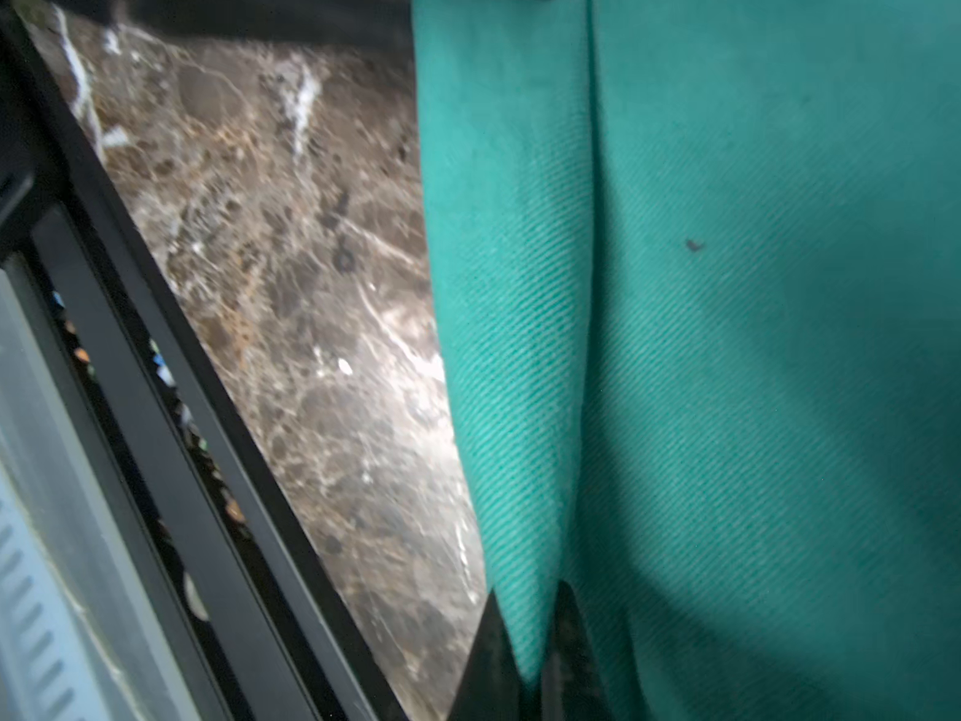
What distance along the pointing axis separates the jaws from the teal cloth at column 774, row 200? No need to be exact. Use a full sentence.
The teal cloth at column 774, row 200 lies ahead of the gripper tips, along the gripper axis, by 34 millimetres.

on the wrist cam picture how far up or down is the teal cloth at column 774, row 200 from where the fingers aim
No need to be exact. Use a full sentence.
According to the wrist camera, the teal cloth at column 774, row 200 sits relative to the claw's center line at 76 millimetres up.

Measure the sideways offset of the teal cloth at column 774, row 200 from the jaws. No need to be exact. Use a full sentence.
The lateral move that lines the hand up with the teal cloth at column 774, row 200 is 54 millimetres right.

